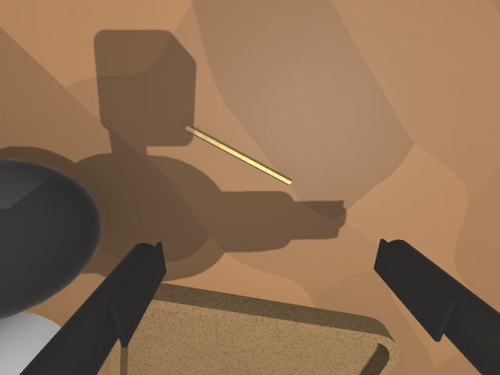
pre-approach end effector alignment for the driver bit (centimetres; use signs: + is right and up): -1.5, +4.0
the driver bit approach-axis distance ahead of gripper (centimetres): 3.2
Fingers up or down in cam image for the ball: up
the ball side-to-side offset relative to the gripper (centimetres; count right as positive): -8.6
